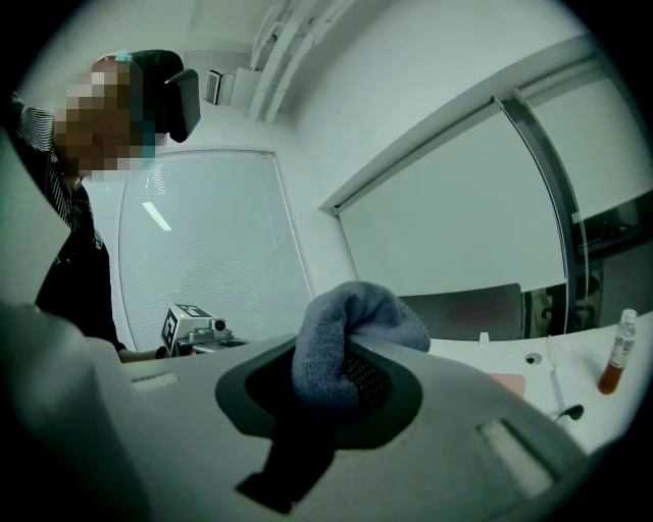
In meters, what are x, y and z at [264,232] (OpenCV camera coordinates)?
(-0.419, -0.177, 1.009)

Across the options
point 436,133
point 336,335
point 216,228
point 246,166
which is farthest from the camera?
point 246,166

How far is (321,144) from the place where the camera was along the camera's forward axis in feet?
3.44

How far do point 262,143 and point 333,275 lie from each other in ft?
4.24

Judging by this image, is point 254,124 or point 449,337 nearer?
point 449,337

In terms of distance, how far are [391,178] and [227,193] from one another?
1.08 metres

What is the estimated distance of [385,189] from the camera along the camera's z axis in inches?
34.96

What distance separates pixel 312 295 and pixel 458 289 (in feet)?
2.99

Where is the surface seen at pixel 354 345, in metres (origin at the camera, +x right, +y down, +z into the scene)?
(0.018, 0.054, 0.087)

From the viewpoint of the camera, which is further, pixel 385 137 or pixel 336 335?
pixel 385 137

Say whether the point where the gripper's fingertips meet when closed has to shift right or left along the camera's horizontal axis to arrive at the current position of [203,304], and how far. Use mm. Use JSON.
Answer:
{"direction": "left", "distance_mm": 693}

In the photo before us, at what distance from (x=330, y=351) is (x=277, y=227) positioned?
42.22 inches

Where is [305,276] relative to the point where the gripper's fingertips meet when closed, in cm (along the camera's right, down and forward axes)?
(-13.9, 7.9, 99.3)

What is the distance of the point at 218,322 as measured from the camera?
213mm

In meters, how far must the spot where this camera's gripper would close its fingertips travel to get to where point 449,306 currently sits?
0.72

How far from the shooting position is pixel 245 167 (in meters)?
1.00

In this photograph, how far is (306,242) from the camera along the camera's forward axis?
3.764ft

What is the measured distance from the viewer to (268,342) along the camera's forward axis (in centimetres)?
9.0

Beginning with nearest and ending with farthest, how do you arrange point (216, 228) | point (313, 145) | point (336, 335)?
1. point (336, 335)
2. point (216, 228)
3. point (313, 145)

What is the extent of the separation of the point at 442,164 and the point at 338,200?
2.524ft

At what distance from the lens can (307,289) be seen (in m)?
1.09

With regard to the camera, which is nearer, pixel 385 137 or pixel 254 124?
pixel 385 137

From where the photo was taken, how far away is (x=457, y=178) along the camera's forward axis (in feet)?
1.80

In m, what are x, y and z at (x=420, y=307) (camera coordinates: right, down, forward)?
(0.468, 0.241, 0.670)

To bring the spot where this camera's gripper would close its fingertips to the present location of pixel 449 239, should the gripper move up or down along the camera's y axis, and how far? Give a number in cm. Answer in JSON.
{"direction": "up", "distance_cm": 15.2}

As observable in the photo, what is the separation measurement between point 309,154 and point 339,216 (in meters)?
0.62

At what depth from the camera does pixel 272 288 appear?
3.184 ft
